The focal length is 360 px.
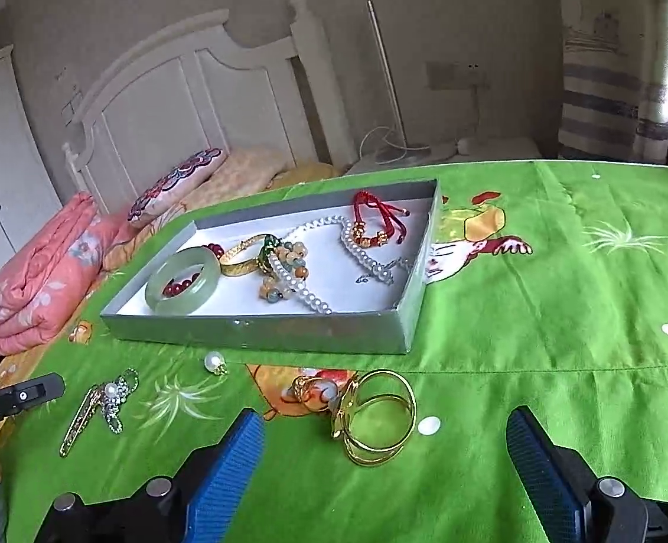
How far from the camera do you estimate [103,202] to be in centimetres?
162.9

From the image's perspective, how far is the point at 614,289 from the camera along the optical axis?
6.67 inches

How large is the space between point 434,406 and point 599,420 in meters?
0.077

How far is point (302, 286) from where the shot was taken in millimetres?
258

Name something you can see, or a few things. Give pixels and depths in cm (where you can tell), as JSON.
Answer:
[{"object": "white floor", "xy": [238, 295], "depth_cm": 29.2}, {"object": "jade bangle", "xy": [184, 282]}, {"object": "pink quilt", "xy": [41, 278]}, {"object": "red cord bracelet", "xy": [375, 219]}, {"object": "gold ring", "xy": [307, 386]}, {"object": "pearl strand", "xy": [351, 241]}]

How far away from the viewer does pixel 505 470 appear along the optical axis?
11.5cm

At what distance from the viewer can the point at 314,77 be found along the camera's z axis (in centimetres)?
96.8

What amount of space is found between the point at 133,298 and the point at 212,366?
0.177m

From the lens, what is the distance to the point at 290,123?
1100 millimetres

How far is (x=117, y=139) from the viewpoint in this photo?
4.436ft

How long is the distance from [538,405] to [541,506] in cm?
7.5

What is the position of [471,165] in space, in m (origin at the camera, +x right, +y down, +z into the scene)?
(0.154, -0.127, 0.388)

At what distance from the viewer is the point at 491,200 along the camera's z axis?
1.000 feet

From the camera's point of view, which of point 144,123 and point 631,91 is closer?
point 631,91

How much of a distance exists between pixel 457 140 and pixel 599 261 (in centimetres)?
87.7

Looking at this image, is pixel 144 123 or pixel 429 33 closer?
pixel 429 33

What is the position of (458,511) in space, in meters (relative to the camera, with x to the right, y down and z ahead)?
(0.045, 0.090, 0.109)

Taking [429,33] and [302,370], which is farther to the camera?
[429,33]
